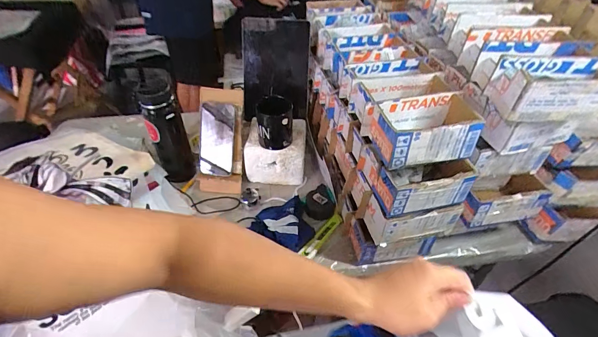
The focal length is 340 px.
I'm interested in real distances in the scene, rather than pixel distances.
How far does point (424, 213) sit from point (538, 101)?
25.2 centimetres

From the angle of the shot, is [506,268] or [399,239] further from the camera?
[506,268]

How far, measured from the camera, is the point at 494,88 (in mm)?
581

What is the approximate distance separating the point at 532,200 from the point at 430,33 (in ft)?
1.431

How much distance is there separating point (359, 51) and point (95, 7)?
7.312 feet

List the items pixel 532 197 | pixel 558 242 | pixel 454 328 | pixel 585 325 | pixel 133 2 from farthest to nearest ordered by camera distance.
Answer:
pixel 133 2 → pixel 558 242 → pixel 532 197 → pixel 585 325 → pixel 454 328

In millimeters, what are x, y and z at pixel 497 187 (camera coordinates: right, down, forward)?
(445, 43, 768)

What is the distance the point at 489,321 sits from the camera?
14.76 inches

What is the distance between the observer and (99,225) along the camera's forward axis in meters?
0.284

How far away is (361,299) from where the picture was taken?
36.1 cm

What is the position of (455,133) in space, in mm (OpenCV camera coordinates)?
(251, -56, 550)

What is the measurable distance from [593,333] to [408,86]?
1.667 ft

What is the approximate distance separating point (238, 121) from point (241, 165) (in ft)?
0.370

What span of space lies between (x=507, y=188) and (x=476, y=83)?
29.4cm

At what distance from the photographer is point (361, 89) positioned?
25.43 inches

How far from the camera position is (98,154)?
0.785 m

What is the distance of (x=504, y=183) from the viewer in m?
0.797

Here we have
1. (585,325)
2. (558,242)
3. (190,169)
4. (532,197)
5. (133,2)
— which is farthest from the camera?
(133,2)

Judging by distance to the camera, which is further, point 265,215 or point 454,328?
point 265,215

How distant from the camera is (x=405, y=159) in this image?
1.855 feet

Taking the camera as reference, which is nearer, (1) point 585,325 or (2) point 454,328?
(2) point 454,328

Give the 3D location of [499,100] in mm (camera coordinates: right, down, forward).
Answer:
(341, -115, 583)

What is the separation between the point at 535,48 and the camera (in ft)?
1.947
